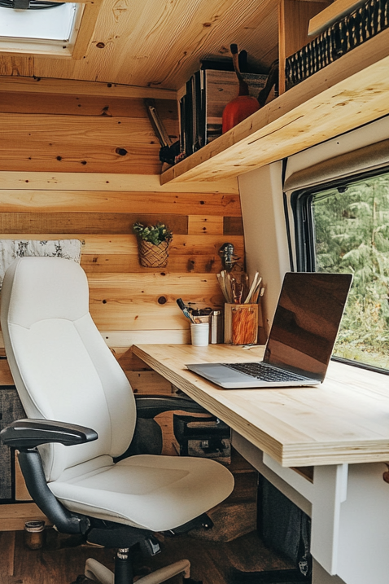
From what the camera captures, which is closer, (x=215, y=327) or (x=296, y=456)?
(x=296, y=456)

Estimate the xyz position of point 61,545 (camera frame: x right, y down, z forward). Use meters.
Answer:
(-0.60, 1.14, 2.75)

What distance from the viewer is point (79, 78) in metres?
3.03

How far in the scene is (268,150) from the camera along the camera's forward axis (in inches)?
93.2

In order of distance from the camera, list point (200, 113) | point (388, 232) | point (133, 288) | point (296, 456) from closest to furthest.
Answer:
point (296, 456), point (388, 232), point (200, 113), point (133, 288)

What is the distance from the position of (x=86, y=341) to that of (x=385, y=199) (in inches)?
45.7

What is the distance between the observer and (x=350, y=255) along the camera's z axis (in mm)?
2462

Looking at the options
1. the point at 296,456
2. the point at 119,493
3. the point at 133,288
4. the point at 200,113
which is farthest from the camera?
the point at 133,288

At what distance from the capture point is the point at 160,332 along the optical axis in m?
3.14

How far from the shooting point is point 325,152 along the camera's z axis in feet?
7.81

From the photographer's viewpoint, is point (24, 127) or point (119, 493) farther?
point (24, 127)

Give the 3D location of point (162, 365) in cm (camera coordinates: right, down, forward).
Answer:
(-13, 29, 242)

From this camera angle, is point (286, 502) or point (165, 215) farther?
point (165, 215)

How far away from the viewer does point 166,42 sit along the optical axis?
257 cm

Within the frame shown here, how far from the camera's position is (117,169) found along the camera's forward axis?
310 centimetres

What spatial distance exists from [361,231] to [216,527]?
1.42m

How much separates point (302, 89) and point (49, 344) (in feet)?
3.76

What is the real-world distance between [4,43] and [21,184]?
65 cm

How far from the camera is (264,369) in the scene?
2162 millimetres

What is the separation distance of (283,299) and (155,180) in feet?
3.75

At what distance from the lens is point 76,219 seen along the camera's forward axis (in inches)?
120

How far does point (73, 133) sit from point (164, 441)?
5.16 ft

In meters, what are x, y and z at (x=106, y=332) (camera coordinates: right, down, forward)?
(-0.44, 0.20, 3.08)
